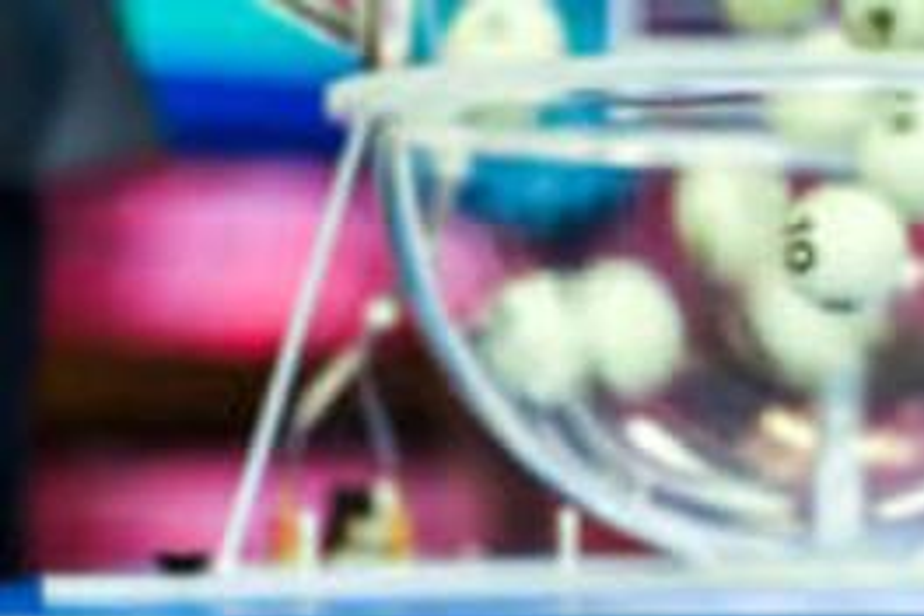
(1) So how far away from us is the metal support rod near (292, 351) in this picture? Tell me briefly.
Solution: About 1.71 metres from the camera.
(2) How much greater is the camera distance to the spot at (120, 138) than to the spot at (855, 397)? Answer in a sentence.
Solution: I'd say 0.42 metres.
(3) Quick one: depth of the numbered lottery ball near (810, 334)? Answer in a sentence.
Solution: It's roughly 1.70 metres from the lens.
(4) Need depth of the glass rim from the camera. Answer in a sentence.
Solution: Its depth is about 1.65 metres.
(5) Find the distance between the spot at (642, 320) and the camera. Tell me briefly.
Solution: 1.71 metres or so.
